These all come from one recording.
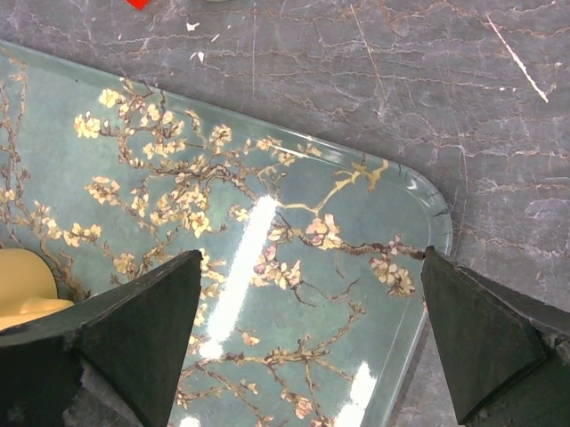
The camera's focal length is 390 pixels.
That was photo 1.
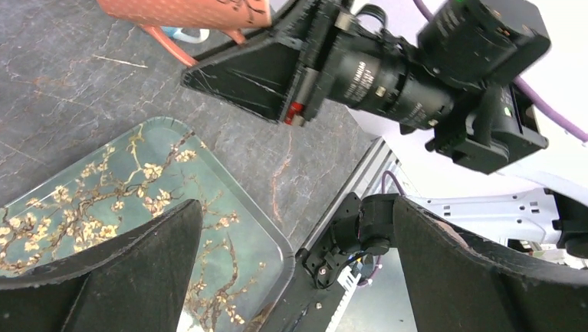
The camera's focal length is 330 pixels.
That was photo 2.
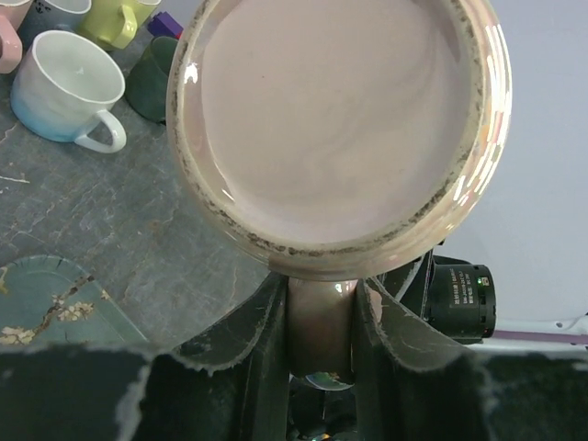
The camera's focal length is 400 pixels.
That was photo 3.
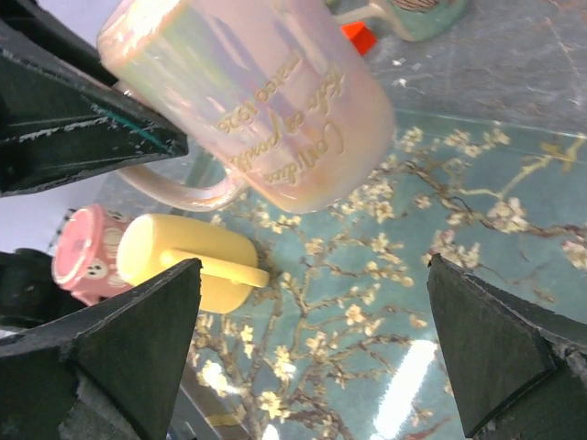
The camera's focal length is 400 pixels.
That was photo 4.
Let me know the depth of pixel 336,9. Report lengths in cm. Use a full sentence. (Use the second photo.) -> The z-distance from the camera to pixel 336,9 is 20.4 centimetres.
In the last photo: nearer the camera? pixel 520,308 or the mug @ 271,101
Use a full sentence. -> Weighing pixel 520,308 against the mug @ 271,101 for camera distance, the nearer is pixel 520,308.
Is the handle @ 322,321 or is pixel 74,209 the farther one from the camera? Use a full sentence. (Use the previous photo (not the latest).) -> Looking at the handle @ 322,321 and pixel 74,209, the one further back is pixel 74,209.
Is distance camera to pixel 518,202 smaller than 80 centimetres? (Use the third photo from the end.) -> yes
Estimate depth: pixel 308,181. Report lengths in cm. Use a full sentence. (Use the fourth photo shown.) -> Pixel 308,181 has a depth from the camera of 17.9 centimetres.
